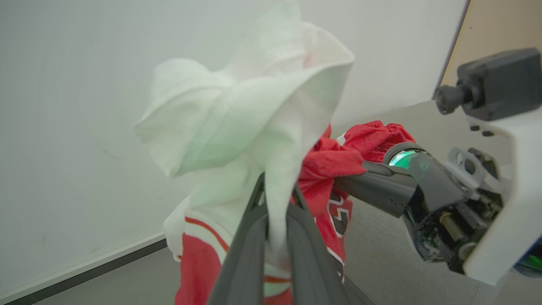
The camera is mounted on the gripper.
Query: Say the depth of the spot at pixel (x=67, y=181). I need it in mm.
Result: 466 mm or so.
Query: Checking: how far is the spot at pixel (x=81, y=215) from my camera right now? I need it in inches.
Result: Its depth is about 20.3 in.
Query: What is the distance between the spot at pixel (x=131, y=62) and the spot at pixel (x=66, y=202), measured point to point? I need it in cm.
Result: It comes to 37.4 cm.
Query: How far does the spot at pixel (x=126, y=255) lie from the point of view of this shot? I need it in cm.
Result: That's 64.4 cm.
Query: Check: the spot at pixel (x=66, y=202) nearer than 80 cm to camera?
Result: Yes
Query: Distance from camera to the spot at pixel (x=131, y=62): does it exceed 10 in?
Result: Yes
